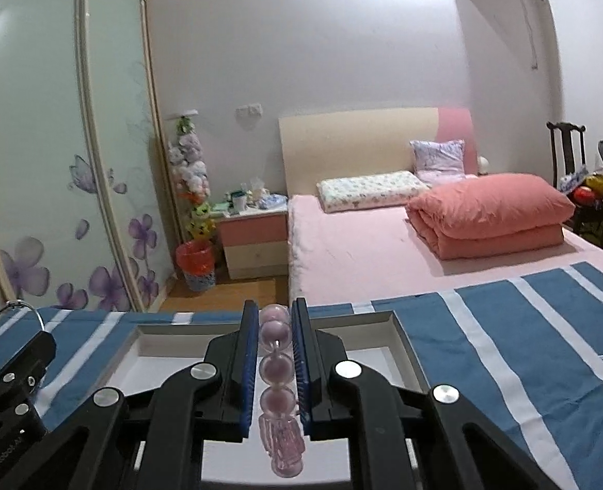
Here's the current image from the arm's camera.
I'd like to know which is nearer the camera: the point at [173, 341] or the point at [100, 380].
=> point at [100, 380]
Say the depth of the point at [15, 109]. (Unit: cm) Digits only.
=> 72.7
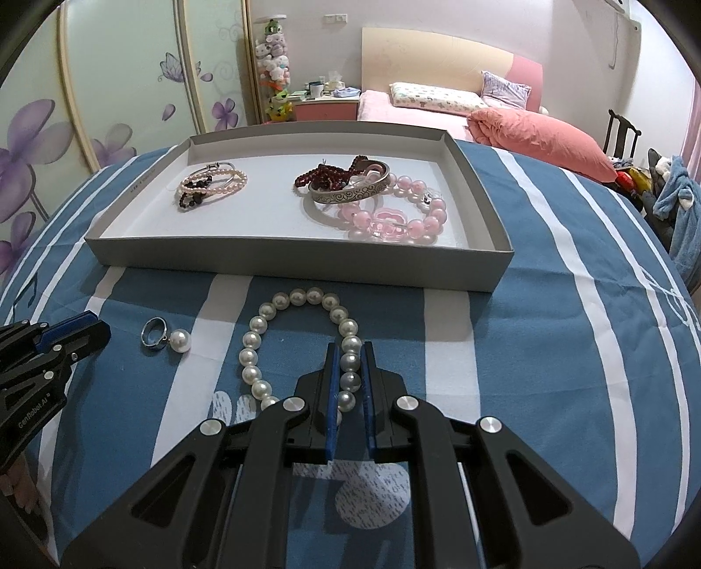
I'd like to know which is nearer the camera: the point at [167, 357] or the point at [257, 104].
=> point at [167, 357]
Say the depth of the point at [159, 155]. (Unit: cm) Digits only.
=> 33.5
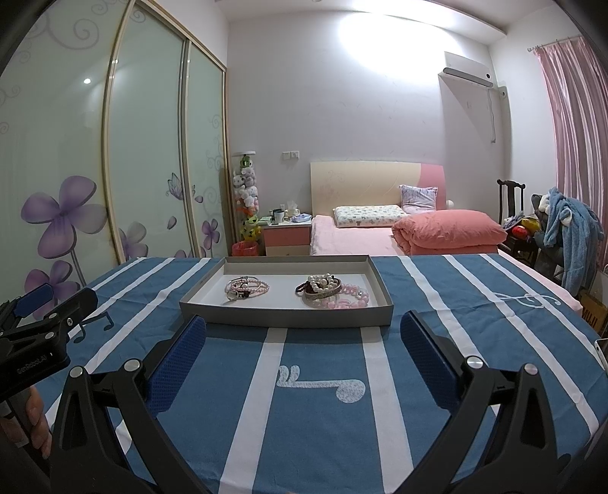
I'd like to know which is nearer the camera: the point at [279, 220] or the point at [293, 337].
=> point at [293, 337]
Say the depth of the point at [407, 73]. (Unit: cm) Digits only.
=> 186.2
